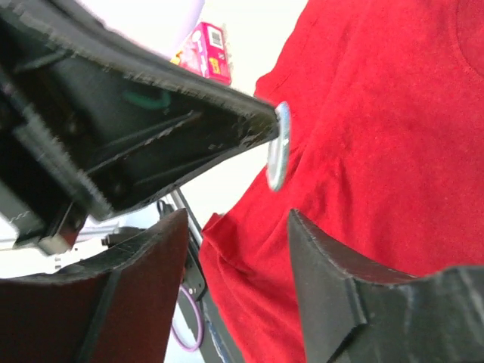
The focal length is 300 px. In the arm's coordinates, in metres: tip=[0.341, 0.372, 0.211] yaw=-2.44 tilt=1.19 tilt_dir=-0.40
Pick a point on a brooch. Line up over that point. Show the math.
Brooch: pixel (279, 147)
Going straight down, the gripper lands at: (398, 214)
Gap right in the picture ≈ 0.029 m, after correcting for the viewing angle (in raw pixels, the point is left of the landing spot)
Gap up in the picture ≈ 0.030 m
Picture right, in the arm's axes = (cos(yaw), sin(yaw)) = (cos(-2.44), sin(-2.44)) = (-0.764, -0.645)
Picture up, in the arm's axes = (-sin(yaw), cos(yaw)) = (0.645, -0.764)
Move = gap right · picture right + gap up · picture up = 0.029 · (-0.764, -0.645) + 0.030 · (0.645, -0.764) = (-0.003, -0.042) m
Target = tip + move = (0.341, 0.372) + (-0.003, -0.042) = (0.338, 0.330) m
Length of the move = √((-0.003)² + (-0.042)²) = 0.042 m
Lined up before moving (within 0.02 m)? 0.042 ≥ 0.02, so no
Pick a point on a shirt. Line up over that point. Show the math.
Shirt: pixel (378, 151)
Going straight down, the gripper lands at: (398, 214)
Gap right in the picture ≈ -0.015 m
Gap up in the picture ≈ 0.060 m
Picture right, in the arm's axes = (cos(yaw), sin(yaw)) = (cos(-2.44), sin(-2.44)) = (-0.764, -0.645)
Picture up, in the arm's axes = (-sin(yaw), cos(yaw)) = (0.645, -0.764)
Move = gap right · picture right + gap up · picture up = -0.015 · (-0.764, -0.645) + 0.060 · (0.645, -0.764) = (0.050, -0.036) m
Target = tip + move = (0.341, 0.372) + (0.050, -0.036) = (0.391, 0.336) m
Length of the move = √(0.050² + (-0.036)²) = 0.062 m
Lined up before moving (within 0.02 m)? 0.062 ≥ 0.02, so no
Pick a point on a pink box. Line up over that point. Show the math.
Pink box: pixel (208, 49)
Going straight down, the gripper lands at: (398, 214)
Gap right in the picture ≈ -0.253 m
Gap up in the picture ≈ 0.251 m
Picture right, in the arm's axes = (cos(yaw), sin(yaw)) = (cos(-2.44), sin(-2.44)) = (-0.764, -0.645)
Picture up, in the arm's axes = (-sin(yaw), cos(yaw)) = (0.645, -0.764)
Move = gap right · picture right + gap up · picture up = -0.253 · (-0.764, -0.645) + 0.251 · (0.645, -0.764) = (0.355, -0.029) m
Target = tip + move = (0.341, 0.372) + (0.355, -0.029) = (0.696, 0.343) m
Length of the move = √(0.355² + (-0.029)²) = 0.356 m
Lined up before moving (within 0.02 m)? 0.356 ≥ 0.02, so no
